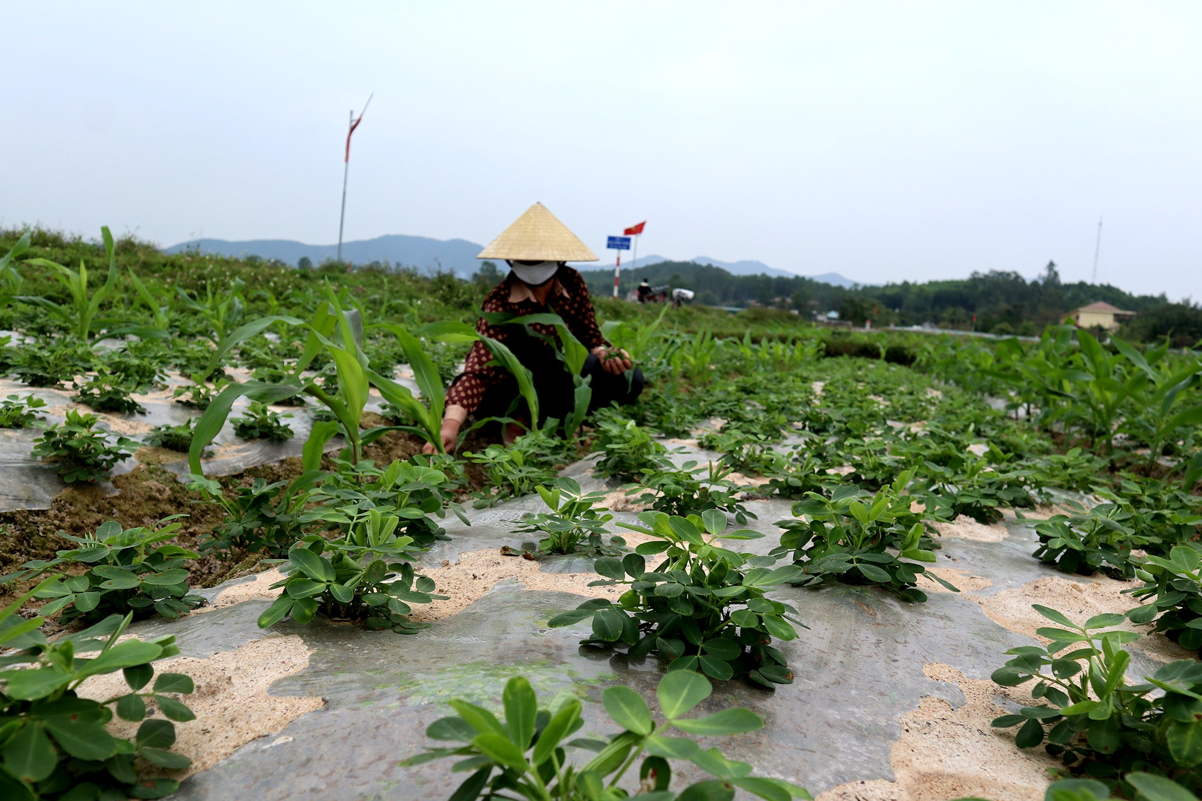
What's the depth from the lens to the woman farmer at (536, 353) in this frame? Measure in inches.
128.4 inches, roughly.
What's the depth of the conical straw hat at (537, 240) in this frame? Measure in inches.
119.3 inches, roughly.
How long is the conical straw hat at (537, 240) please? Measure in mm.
About 374 millimetres, I think.
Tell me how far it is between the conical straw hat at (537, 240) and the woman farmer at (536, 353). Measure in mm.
Roughly 447 millimetres.
